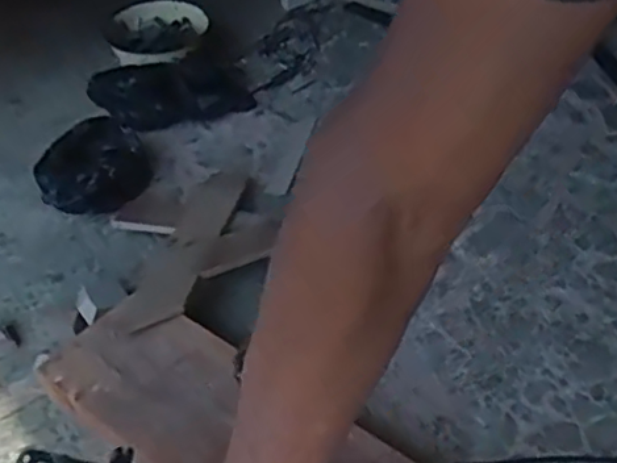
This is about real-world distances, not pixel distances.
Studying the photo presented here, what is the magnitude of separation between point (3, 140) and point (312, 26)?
62.1 centimetres

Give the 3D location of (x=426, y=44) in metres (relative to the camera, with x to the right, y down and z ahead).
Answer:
(0.046, -0.073, 0.302)

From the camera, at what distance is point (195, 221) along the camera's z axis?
1.042m

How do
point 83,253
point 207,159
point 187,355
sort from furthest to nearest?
point 207,159 > point 83,253 > point 187,355

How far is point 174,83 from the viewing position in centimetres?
127.8

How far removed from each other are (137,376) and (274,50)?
31.56 inches

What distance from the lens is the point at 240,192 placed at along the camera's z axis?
3.625 feet

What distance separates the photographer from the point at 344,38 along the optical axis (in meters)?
1.474

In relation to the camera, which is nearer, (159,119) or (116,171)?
(116,171)

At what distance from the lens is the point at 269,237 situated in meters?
1.003

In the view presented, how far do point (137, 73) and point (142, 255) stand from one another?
36.2 cm

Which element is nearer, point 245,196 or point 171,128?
point 245,196

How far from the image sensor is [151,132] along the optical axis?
1226 mm

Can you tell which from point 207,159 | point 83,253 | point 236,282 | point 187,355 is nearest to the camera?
point 187,355

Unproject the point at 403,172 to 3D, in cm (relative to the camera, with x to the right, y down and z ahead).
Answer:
(3.9, -2.4, 32.1)

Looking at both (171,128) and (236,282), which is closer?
(236,282)

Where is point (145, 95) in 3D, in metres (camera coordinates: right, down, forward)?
(-0.262, -0.218, 1.237)

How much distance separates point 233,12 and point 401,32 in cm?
120.9

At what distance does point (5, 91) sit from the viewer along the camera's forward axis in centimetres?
131.6

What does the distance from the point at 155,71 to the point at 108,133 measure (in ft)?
0.540

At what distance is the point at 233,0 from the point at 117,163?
0.489 meters

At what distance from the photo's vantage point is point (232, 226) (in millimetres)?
1024

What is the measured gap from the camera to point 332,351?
37.0 centimetres
